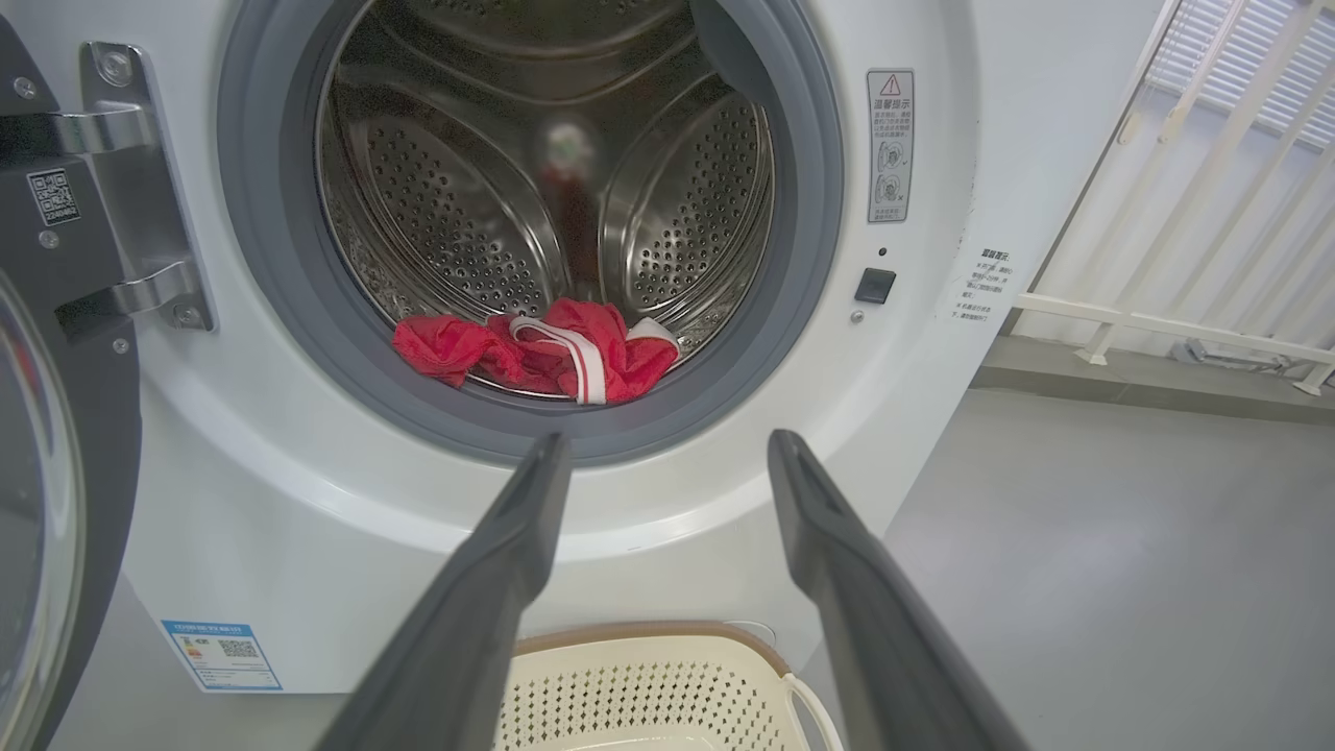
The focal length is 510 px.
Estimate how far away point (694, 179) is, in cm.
61.8
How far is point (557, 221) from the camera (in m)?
0.633
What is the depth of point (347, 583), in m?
0.393
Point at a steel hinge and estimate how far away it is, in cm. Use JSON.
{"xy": [136, 187], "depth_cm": 23.2}
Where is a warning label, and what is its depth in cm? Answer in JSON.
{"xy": [891, 145], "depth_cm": 28.9}
